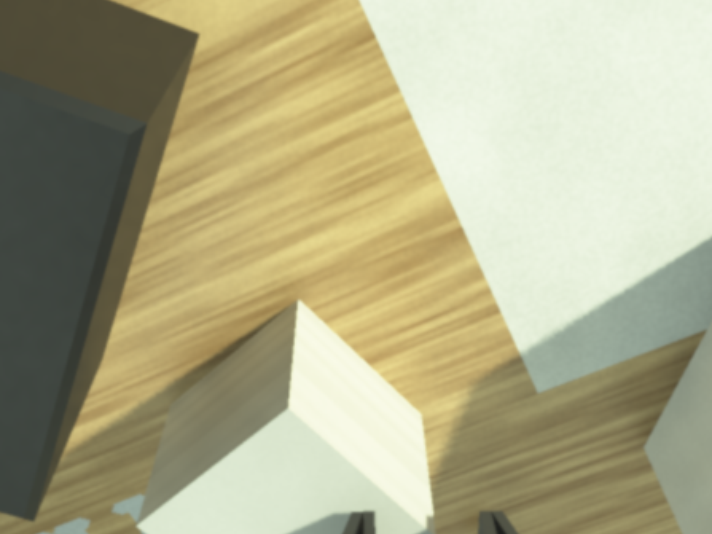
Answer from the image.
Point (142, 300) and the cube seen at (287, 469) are 0.038 m apart.
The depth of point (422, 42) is 0.126 m.
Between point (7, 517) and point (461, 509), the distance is 0.079 m.
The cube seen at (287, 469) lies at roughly 0.122 m from the camera.
